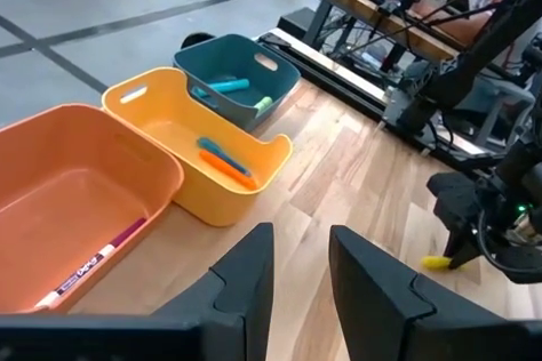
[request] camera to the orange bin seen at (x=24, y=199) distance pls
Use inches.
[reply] 14.0
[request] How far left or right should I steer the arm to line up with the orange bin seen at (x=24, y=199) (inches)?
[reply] 10.0 to the left
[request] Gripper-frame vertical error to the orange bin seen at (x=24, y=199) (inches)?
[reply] 3.3 down
